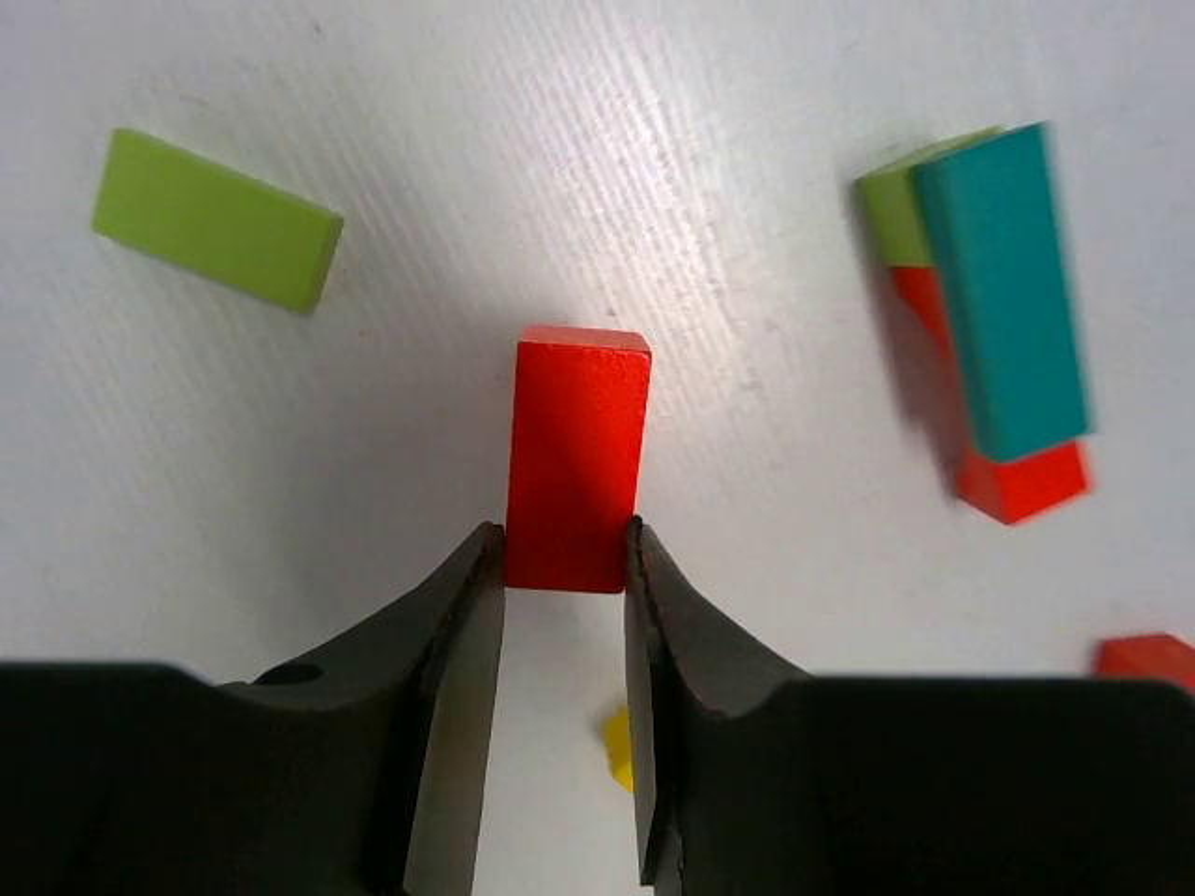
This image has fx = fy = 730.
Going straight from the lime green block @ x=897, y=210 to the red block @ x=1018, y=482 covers 78 mm.
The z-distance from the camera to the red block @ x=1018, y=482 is 191 mm.
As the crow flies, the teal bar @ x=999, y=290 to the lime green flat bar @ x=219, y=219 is 181 mm.
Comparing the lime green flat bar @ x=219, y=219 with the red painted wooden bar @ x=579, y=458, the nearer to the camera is the red painted wooden bar.
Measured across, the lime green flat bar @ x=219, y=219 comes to 25 mm.
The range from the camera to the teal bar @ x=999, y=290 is 166 mm.
